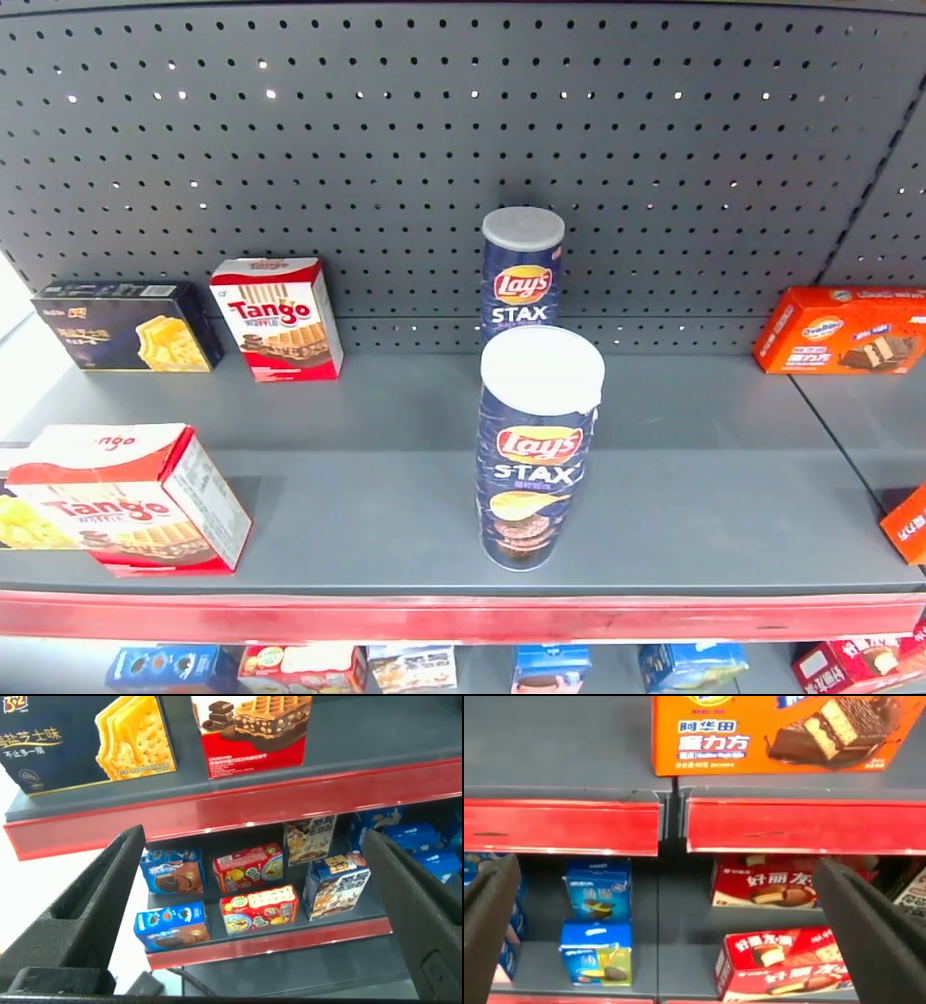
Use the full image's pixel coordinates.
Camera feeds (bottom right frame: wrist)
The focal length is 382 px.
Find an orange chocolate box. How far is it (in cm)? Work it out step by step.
Pixel: (797, 717)
Edges: (652, 723), (915, 723)
Span in the image = 915 - 652 = 263 px
Actual span ≈ 17.5 cm
Distance = focal length · actual span / span in the image = 382 · 17.5 / 263 = 25.4 cm
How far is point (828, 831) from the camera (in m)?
0.28
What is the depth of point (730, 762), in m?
0.27
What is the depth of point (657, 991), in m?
0.62
